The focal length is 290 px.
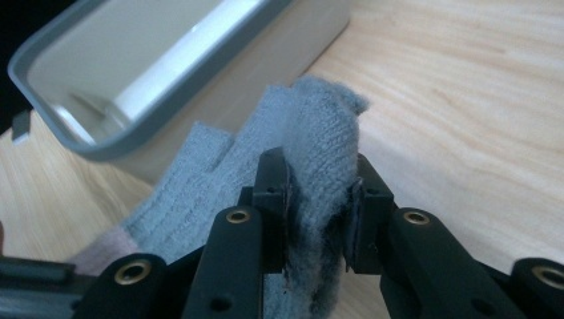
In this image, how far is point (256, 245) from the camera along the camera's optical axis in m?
0.061

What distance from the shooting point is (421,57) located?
0.789 feet

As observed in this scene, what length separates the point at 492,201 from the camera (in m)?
0.172

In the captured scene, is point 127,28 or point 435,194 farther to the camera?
point 127,28

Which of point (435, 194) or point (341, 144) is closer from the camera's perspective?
point (341, 144)

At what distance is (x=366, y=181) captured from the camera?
0.269 ft

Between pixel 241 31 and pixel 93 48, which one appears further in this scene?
pixel 93 48

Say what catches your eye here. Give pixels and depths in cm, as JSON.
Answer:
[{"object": "grey knit", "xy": [319, 133], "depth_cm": 8.8}]

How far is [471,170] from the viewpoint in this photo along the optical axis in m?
0.184

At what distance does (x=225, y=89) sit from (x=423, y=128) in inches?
5.66

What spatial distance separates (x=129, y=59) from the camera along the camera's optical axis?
12.46 inches

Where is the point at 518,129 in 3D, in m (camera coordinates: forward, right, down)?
(0.189, 0.156, -0.020)

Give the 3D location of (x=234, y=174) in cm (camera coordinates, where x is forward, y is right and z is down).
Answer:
(12.9, -2.1, 0.7)

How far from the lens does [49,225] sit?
261 mm

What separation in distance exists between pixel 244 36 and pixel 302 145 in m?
0.122

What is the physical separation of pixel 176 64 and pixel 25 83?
0.137 m

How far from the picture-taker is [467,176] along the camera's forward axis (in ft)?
0.602

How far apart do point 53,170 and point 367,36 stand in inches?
13.47
